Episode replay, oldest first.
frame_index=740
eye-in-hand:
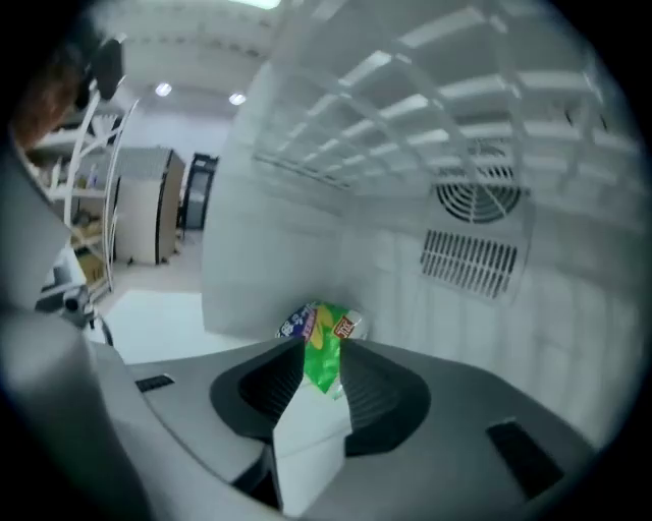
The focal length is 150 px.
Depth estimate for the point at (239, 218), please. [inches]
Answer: Around 6.7 inches.
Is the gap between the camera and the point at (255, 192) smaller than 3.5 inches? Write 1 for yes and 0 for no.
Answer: 0
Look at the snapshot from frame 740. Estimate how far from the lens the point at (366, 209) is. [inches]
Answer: Around 8.4 inches.
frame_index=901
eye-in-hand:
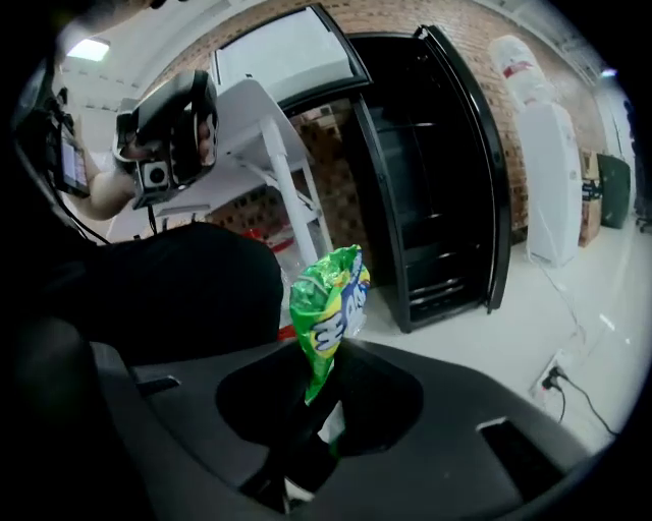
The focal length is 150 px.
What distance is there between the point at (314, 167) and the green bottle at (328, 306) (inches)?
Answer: Around 28.3 inches.
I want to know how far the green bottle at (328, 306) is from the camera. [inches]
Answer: Around 3.2 inches.
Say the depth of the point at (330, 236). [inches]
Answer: Around 29.7 inches.
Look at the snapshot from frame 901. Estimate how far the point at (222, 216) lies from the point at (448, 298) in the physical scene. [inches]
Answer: Around 45.9 inches.
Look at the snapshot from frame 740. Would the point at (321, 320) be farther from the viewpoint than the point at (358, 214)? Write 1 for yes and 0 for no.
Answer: 0
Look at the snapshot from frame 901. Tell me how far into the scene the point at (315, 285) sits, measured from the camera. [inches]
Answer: Around 3.5 inches.
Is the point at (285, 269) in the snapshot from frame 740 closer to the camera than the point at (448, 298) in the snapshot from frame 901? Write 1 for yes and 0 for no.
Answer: 1
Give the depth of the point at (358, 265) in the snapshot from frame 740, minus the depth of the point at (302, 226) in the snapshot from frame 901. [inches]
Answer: -3.5 inches.
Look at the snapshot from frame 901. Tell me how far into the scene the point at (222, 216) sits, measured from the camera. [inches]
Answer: Around 30.6 inches.
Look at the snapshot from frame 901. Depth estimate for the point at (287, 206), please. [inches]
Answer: Around 11.5 inches.
